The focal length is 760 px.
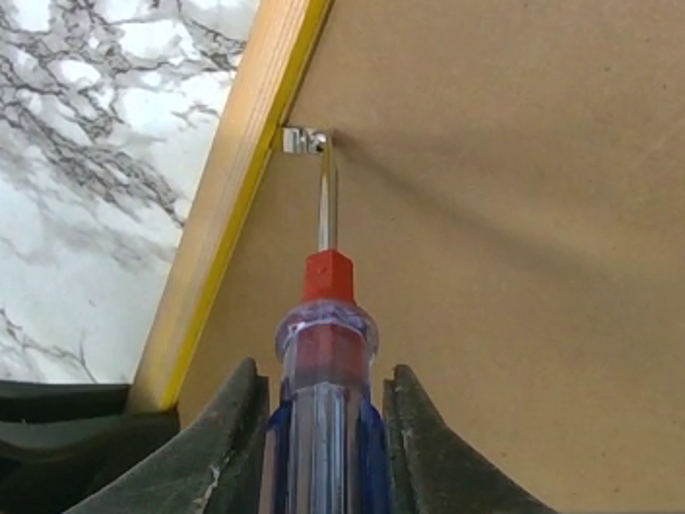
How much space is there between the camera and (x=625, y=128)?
0.179 m

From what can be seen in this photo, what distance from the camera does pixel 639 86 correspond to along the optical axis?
6.87 inches

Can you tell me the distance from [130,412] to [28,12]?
0.154 meters

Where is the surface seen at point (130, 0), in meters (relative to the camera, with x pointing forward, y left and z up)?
(0.260, 0.071, 0.086)

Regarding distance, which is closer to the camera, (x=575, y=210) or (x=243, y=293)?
(x=575, y=210)

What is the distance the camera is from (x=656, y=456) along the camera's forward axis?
19.8 cm

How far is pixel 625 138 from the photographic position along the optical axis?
179 millimetres

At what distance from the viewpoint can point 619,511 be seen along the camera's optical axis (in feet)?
0.683

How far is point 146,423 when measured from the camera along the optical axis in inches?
10.88

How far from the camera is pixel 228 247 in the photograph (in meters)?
0.252

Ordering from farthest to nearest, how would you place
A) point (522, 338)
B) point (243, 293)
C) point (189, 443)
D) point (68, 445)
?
1. point (243, 293)
2. point (68, 445)
3. point (522, 338)
4. point (189, 443)

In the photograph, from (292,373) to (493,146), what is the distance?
9.6 centimetres

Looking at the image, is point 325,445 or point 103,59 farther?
point 103,59

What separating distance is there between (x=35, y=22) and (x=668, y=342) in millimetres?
245

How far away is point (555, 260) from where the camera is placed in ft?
0.647

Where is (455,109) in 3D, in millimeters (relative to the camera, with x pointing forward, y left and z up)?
(200, -30, 39)

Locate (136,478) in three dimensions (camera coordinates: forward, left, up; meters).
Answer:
(0.088, 0.024, -0.026)

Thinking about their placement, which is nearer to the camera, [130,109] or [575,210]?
[575,210]

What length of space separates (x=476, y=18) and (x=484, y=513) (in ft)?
0.472

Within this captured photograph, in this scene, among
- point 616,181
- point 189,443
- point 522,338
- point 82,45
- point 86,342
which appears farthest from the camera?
point 86,342

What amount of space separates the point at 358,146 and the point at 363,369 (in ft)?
0.330

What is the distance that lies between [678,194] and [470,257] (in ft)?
0.188

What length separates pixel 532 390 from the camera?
0.695 ft
